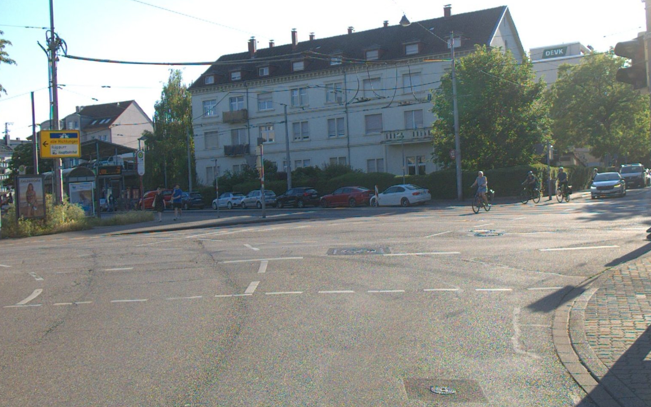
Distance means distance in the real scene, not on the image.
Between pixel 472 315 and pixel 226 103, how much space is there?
74.0 metres

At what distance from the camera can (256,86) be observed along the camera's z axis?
253 ft

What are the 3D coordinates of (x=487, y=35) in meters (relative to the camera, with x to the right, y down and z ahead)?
(15.51, -15.30, 65.20)

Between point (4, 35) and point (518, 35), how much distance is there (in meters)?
53.5

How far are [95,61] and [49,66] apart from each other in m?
2.13

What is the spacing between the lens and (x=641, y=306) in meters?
7.49

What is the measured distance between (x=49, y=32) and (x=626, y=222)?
2651cm

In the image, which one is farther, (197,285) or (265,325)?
(197,285)

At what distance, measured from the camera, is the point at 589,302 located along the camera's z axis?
26.3 ft

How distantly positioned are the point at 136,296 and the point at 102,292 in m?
0.83

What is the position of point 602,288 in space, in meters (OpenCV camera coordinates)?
(3.60, 1.05, 8.91)

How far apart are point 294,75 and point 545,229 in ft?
195

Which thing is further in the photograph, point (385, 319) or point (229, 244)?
point (229, 244)

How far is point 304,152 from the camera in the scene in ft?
244

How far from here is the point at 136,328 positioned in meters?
7.60

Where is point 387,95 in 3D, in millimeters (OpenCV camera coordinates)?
(6264, -10322, 69043)

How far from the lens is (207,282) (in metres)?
10.6

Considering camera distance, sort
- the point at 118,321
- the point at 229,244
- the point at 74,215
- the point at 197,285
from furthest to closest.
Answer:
the point at 74,215 → the point at 229,244 → the point at 197,285 → the point at 118,321

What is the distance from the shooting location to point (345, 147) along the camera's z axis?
71.9 metres

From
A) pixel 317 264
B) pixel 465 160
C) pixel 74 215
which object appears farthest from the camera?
pixel 465 160

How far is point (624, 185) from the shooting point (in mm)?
40577

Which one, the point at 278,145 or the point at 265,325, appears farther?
the point at 278,145

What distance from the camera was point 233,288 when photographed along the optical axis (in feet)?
32.6
